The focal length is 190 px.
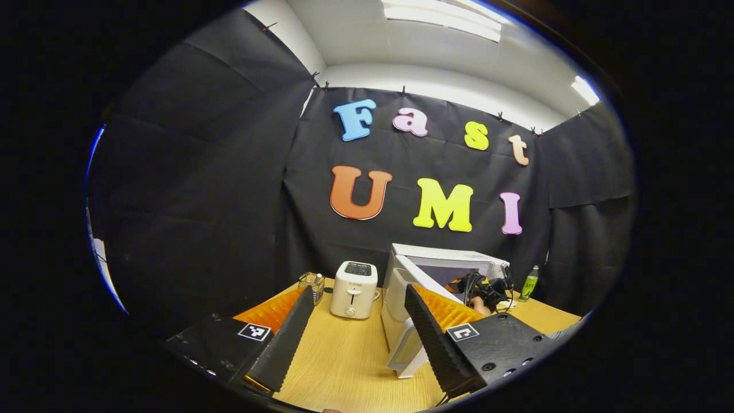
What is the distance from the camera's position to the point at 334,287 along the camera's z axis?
43.6cm

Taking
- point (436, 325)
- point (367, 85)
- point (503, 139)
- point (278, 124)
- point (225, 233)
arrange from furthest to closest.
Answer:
point (367, 85)
point (503, 139)
point (278, 124)
point (225, 233)
point (436, 325)

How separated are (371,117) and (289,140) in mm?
491

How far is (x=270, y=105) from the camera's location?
0.67 metres

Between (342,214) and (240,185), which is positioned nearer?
(240,185)

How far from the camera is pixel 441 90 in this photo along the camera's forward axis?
3.279 feet

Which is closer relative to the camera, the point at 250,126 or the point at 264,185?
the point at 250,126

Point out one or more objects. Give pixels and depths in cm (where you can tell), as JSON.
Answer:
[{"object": "green bottle", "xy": [528, 282]}, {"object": "white toaster", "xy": [354, 289], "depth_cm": 42.0}, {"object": "microwave", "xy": [447, 258]}, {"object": "small glass holder", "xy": [312, 281]}]

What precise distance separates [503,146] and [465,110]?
375mm

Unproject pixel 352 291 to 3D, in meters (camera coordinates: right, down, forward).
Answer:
(-0.028, 0.230, 0.417)

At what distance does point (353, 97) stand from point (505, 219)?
4.138 feet

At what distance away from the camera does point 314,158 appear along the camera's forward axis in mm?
912

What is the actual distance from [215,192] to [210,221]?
0.411ft

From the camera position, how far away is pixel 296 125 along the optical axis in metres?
0.88

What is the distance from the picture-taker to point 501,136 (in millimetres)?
888

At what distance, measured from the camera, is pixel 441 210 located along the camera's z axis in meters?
0.88

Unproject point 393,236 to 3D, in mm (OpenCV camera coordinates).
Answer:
(142, 142, 867)

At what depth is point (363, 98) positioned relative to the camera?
38.31 inches
